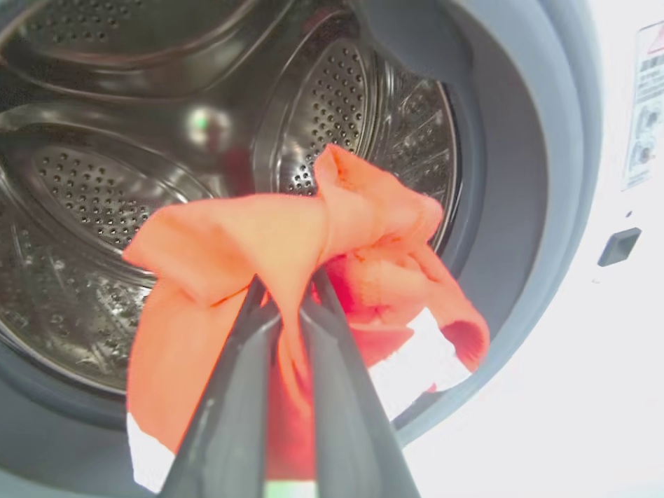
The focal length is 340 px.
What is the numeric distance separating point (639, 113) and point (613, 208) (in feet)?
0.17

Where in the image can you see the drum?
(82,187)

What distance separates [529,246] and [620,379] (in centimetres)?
15.5

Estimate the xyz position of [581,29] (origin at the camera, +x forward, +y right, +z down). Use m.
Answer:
(0.125, 0.089, -0.079)

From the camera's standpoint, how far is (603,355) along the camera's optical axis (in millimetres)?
264

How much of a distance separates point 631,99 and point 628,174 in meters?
0.04

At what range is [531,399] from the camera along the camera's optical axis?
11.32 inches

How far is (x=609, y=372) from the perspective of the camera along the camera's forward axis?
10.83 inches

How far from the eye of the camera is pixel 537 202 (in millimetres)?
206

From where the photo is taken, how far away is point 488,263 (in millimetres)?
258

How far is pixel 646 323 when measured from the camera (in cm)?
24.8

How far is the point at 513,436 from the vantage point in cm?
30.5

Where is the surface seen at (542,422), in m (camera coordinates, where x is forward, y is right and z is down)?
(0.300, 0.173, 0.144)

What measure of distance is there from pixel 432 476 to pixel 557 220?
243 millimetres

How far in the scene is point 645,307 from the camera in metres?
0.24

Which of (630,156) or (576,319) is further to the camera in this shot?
(576,319)
